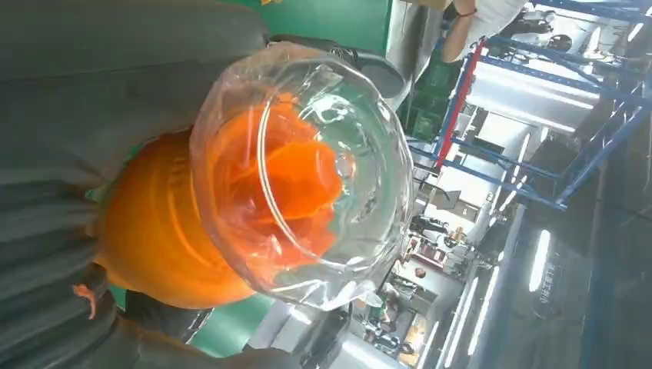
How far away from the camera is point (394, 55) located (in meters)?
0.94

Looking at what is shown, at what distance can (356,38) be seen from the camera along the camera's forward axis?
687 millimetres

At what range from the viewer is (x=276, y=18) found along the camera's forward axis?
0.45m

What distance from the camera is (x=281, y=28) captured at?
471 millimetres

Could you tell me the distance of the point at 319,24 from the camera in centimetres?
55.2

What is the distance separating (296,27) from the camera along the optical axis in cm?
50.1
